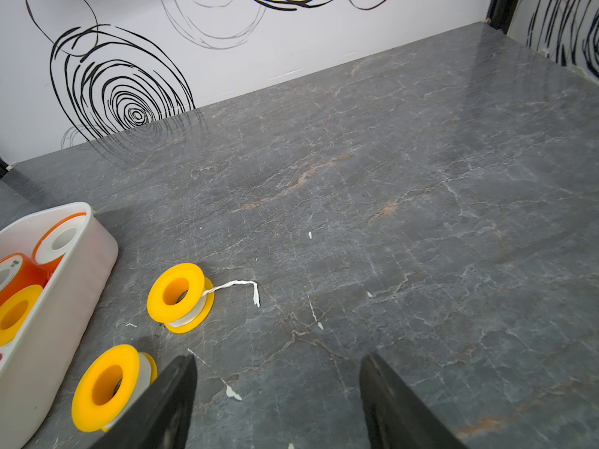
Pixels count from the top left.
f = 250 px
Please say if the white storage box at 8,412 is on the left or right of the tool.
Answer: Pretty sure it's left.
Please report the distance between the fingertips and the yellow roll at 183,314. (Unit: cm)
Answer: 15.5 centimeters in a straight line.
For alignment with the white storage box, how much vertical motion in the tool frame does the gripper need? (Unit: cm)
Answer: You need 12.0 centimeters down.
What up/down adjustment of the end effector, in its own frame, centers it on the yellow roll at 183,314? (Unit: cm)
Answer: Shift 7.9 centimeters down.
